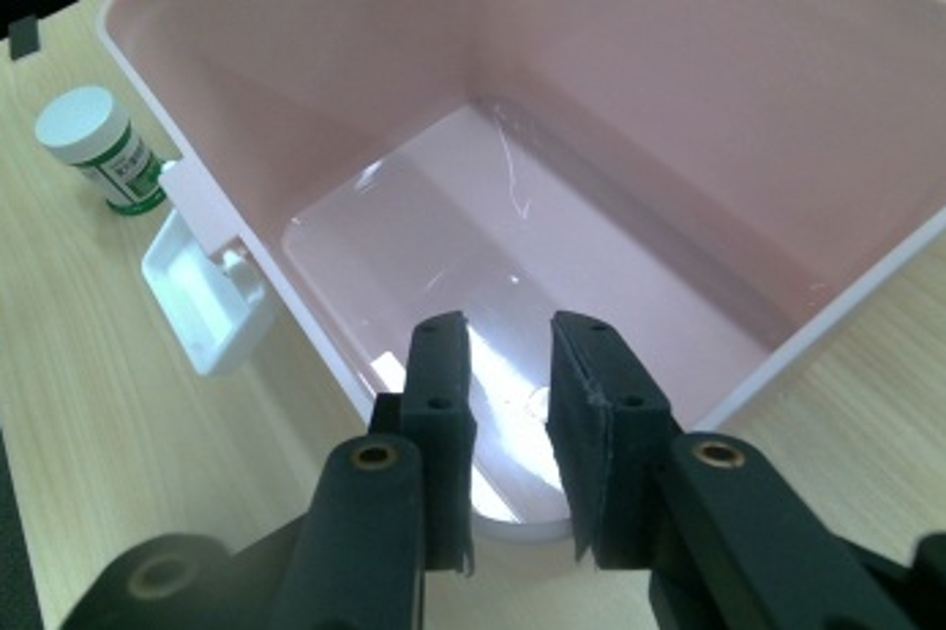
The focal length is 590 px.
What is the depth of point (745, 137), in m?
0.219
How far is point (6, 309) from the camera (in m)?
0.304
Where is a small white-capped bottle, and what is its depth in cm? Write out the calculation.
Position in the image: (85, 135)
Opposite edges: (84, 174), (133, 126)
Span in the image = sqrt((133 - 84)^2 + (174 - 126)^2) = 69 px
Real span ≈ 3.3 cm
Depth = focal length * real span / span in the image = 590 * 3.3 / 69 = 28.2 cm
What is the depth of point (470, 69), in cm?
30.0
